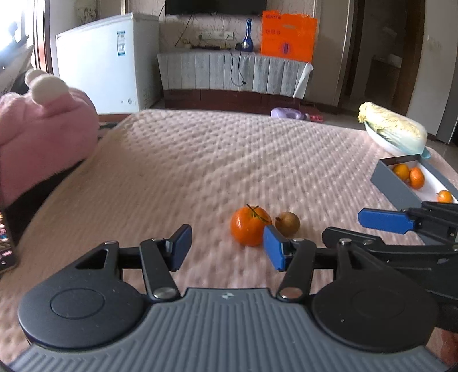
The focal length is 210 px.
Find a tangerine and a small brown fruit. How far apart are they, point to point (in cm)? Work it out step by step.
Tangerine: pixel (248, 222), depth ≈ 19.0 cm
Small brown fruit: pixel (286, 222), depth ≈ 20.5 cm
Offset across the image ≈ 4.0 cm
Depth offset = 20.5 - 19.0 = 1.5 cm
Straight-line distance = √(offset across the image² + depth offset²) = √(4.0² + 1.5²) = 4.3 cm
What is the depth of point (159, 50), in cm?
173.0
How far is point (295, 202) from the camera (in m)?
0.255
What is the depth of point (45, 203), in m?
0.204
